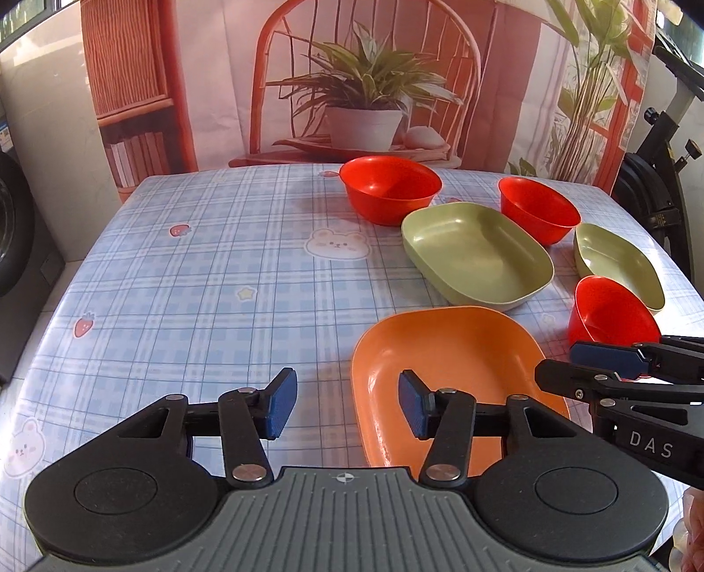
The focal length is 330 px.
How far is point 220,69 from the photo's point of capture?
0.432m

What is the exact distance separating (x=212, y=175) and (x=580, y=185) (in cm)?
71.2

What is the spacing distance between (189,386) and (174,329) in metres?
0.060

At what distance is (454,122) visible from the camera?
1.832 ft

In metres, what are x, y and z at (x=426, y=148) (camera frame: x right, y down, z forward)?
(0.163, -0.298, 0.597)

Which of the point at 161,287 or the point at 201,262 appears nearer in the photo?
the point at 161,287

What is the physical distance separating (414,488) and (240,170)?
1.680 feet

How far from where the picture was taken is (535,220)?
1.042 feet

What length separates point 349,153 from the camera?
0.584 meters

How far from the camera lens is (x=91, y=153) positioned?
0.781 metres

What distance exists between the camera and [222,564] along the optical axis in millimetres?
35

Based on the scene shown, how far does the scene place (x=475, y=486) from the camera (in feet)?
0.175

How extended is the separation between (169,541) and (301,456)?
171mm

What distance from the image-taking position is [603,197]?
0.511 m

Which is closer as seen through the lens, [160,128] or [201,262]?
[201,262]

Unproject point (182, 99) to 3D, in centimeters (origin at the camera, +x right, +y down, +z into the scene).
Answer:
(-28.8, -35.1, 45.4)

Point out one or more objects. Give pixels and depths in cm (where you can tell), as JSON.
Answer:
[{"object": "orange rounded-square plastic plate", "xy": [444, 369], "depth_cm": 23.7}, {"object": "exercise bike", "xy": [659, 145]}, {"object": "green rounded-square plastic dish", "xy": [475, 259], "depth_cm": 33.2}]

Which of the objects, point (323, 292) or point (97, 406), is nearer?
point (97, 406)
